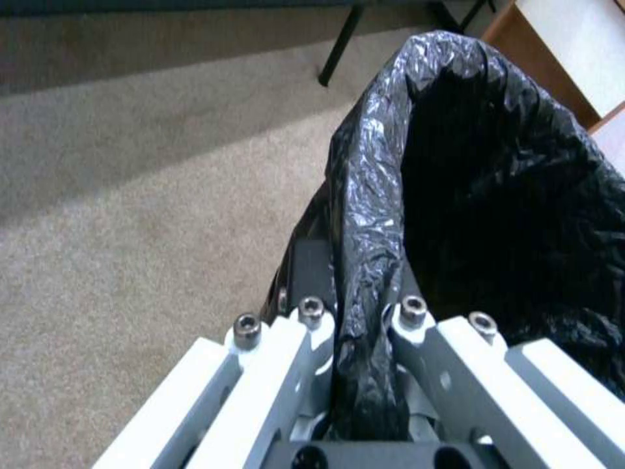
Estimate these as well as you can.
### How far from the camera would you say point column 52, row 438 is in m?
0.298

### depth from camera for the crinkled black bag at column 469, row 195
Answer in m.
0.213

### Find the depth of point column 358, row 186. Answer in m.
0.111

